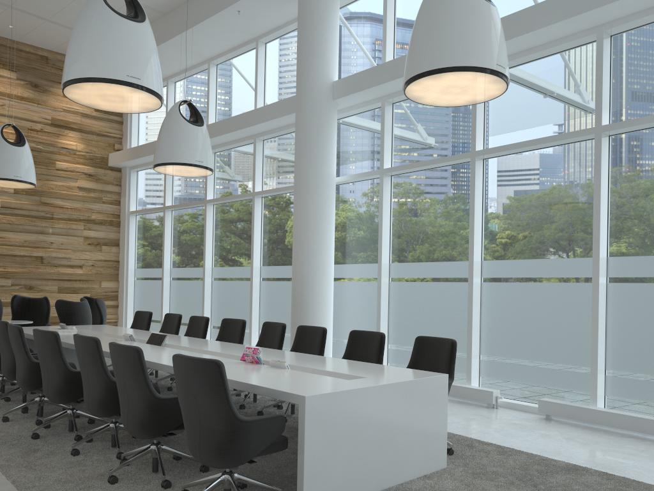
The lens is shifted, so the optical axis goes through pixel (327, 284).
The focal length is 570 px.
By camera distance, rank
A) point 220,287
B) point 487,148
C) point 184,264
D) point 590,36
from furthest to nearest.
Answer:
point 184,264, point 220,287, point 487,148, point 590,36

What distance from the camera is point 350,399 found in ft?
12.0

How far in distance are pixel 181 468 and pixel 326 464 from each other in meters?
1.35

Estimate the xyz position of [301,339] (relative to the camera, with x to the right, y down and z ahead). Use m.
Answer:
(-0.29, 0.61, 6.38)

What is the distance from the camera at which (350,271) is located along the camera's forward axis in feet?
29.9

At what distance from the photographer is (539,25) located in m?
6.22

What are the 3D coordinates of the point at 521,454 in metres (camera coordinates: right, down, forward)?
(1.66, 1.45, 4.83)

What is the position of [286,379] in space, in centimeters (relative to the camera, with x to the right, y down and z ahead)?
(-29, 67, 400)

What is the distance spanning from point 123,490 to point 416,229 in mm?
5548

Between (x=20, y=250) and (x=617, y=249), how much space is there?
11.8 metres

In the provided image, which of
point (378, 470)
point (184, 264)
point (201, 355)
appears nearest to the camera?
point (378, 470)

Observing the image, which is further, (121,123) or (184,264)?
(121,123)

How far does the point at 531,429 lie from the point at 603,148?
3.08m

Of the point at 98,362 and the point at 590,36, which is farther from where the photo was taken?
the point at 590,36

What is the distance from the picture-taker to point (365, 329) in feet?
29.0

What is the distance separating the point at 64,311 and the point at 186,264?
3.70 meters

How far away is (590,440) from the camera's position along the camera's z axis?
5.38 metres

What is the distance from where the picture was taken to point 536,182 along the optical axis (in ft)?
22.3

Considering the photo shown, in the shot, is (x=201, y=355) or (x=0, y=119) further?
(x=0, y=119)

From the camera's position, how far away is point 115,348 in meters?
3.94

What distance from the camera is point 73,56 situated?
4.85 meters

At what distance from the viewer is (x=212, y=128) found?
1105 cm

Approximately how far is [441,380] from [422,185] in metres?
4.34
